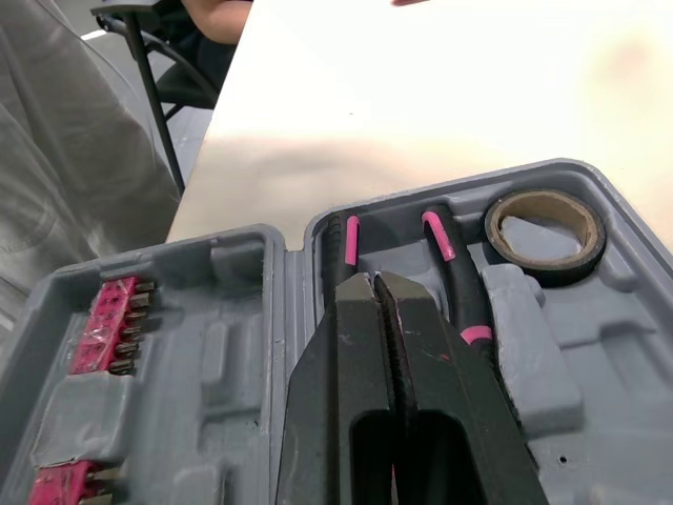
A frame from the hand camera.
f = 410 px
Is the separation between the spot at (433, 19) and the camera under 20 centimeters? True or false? false
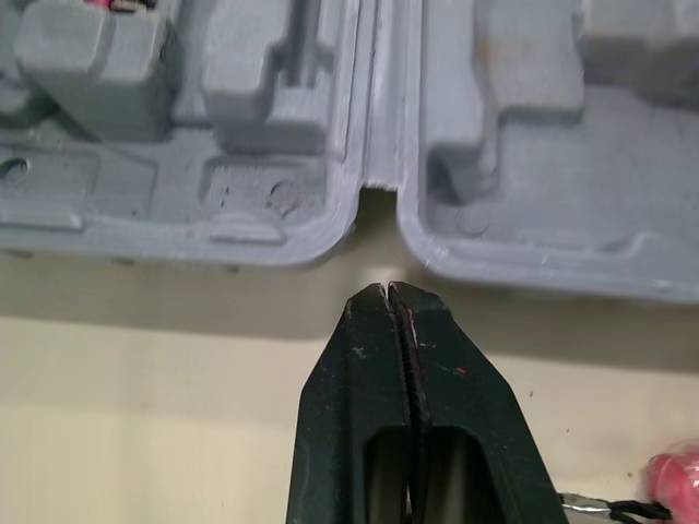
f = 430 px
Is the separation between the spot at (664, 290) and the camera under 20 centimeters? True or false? true
